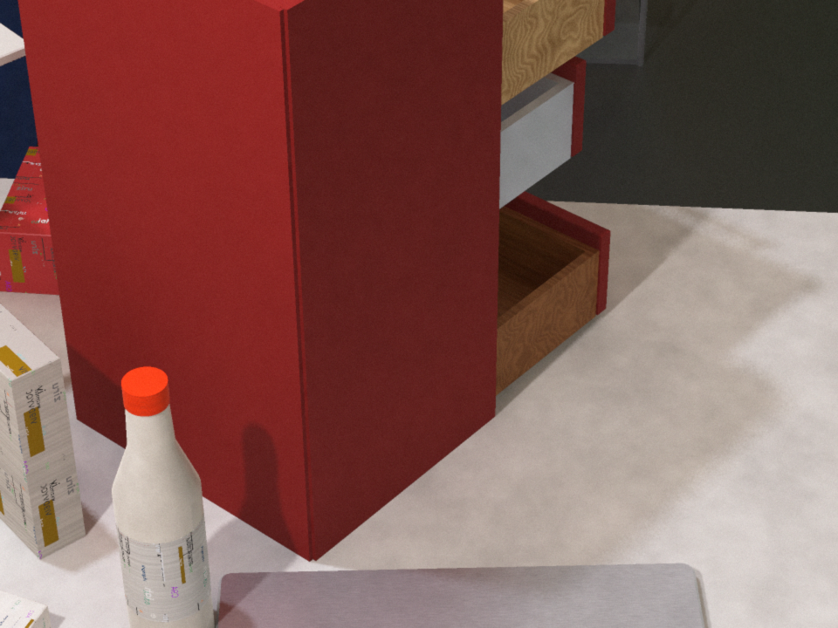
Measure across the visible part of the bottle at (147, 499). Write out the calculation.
True size ≈ 5.9 cm
Opposite edges: (113, 503), (202, 495)
Size in pixels = sqrt((202 - 113)^2 + (503 - 495)^2) = 89 px
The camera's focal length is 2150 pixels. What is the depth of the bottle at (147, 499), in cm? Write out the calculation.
Depth = focal length * true size / size in pixels = 2150 * 5.9 / 89 = 142.5 cm
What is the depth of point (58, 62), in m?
1.480
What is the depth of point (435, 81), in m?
1.451
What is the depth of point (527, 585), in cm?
154.4
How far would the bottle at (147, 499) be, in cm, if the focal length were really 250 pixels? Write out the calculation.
Depth = focal length * true size / size in pixels = 250 * 5.9 / 89 = 16.6 cm
